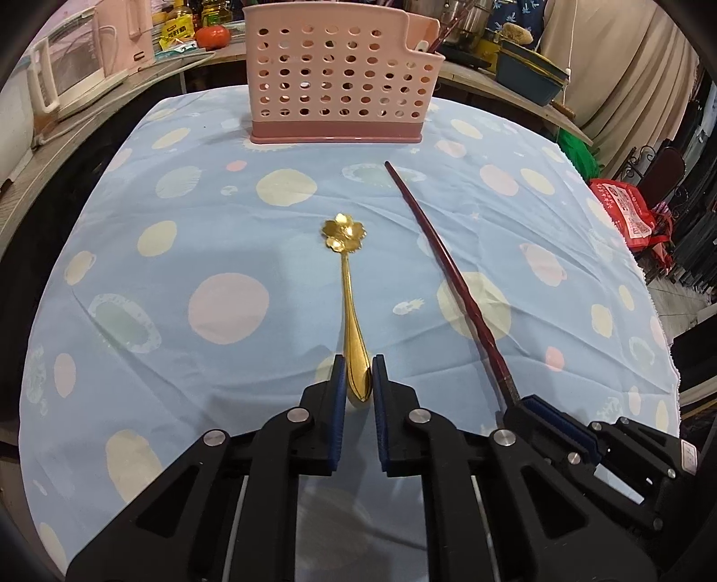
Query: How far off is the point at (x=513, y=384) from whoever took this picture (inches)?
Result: 5.4in
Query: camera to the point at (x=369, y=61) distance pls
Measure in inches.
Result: 7.1in
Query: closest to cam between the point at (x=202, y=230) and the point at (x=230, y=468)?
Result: the point at (x=230, y=468)
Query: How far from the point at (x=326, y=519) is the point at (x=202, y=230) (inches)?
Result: 7.5in
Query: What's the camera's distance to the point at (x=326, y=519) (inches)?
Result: 3.7in
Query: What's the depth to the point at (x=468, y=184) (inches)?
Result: 9.2in
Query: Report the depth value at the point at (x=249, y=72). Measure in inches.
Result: 6.8in
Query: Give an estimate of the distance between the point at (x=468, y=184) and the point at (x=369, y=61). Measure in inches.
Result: 5.8in
